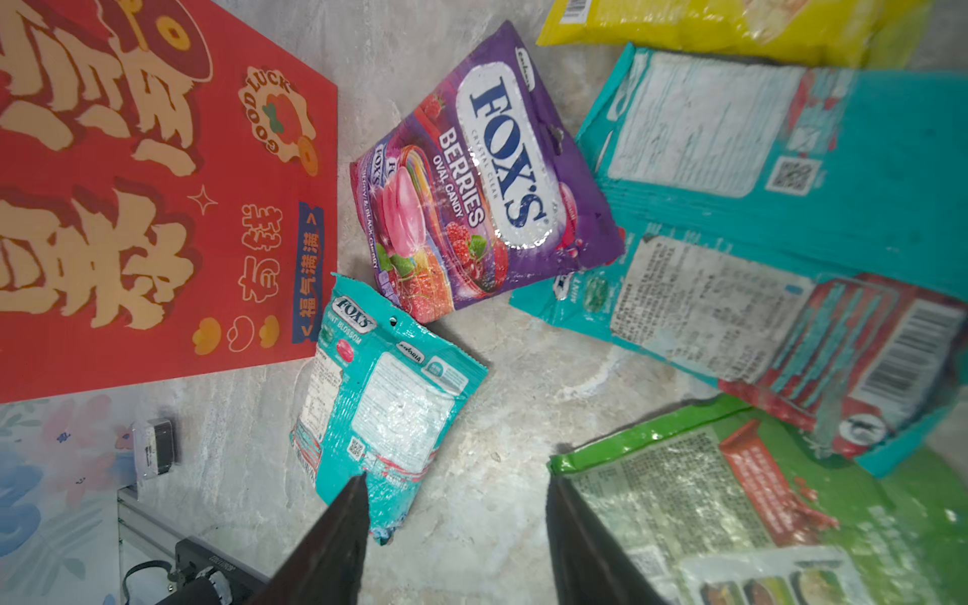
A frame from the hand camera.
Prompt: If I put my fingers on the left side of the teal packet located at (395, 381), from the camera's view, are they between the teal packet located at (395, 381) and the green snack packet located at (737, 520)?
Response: No.

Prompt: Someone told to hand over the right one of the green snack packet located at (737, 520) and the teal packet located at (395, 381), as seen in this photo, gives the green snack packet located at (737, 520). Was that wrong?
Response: No.

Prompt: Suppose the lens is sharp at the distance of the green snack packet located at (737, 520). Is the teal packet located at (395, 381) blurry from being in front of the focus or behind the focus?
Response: Behind the focus.

